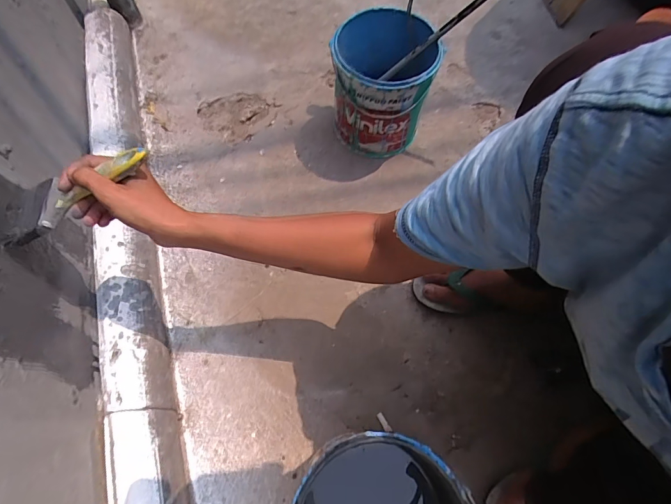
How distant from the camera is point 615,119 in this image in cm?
19.7

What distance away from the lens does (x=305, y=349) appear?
1.986ft

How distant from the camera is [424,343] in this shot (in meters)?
0.619

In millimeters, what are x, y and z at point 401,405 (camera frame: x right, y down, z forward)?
(103, 240, 584)

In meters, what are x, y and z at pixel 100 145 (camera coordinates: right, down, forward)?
(-0.420, -0.190, 0.666)

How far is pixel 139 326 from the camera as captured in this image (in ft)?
1.768

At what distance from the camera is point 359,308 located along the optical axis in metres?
0.636

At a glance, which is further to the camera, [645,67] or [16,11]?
[16,11]

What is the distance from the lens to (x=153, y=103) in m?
0.826

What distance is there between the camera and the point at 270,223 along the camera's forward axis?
0.411m

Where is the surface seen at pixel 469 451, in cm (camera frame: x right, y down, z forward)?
(19.8, 29.6, 55.3)

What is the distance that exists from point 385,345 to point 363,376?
0.205 feet

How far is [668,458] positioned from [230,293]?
55.5 cm

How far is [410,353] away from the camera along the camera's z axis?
611 millimetres

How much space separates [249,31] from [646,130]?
37.70 inches

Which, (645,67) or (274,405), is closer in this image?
(645,67)

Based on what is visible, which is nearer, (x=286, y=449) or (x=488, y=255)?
(x=488, y=255)

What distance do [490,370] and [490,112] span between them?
564 millimetres

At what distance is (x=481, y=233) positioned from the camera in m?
0.292

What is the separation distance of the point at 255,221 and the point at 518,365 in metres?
0.465

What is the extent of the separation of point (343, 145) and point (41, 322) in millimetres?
590

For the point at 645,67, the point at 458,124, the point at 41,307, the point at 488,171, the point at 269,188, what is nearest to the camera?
the point at 645,67

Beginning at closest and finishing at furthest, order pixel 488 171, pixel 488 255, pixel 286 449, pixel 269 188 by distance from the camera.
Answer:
pixel 488 171 → pixel 488 255 → pixel 286 449 → pixel 269 188
